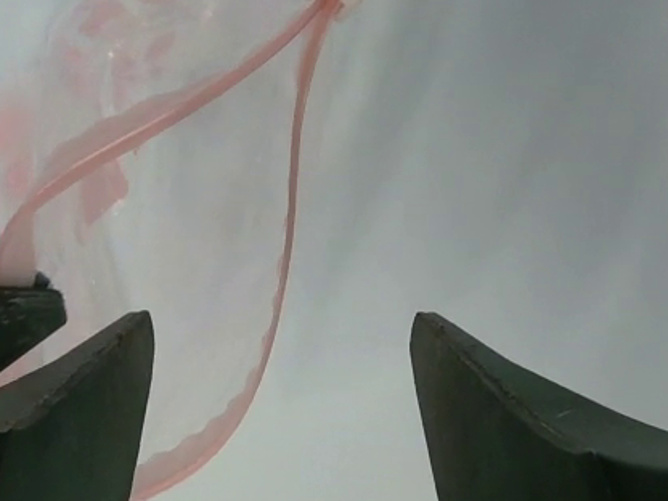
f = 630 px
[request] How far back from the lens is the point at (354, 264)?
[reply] Approx. 32.0 cm.
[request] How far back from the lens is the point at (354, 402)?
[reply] Approx. 33.1 cm.
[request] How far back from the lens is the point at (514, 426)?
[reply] Approx. 9.0 cm.
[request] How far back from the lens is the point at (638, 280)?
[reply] Approx. 24.5 cm.
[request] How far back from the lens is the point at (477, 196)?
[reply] Approx. 27.8 cm.
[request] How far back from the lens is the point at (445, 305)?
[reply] Approx. 29.0 cm.
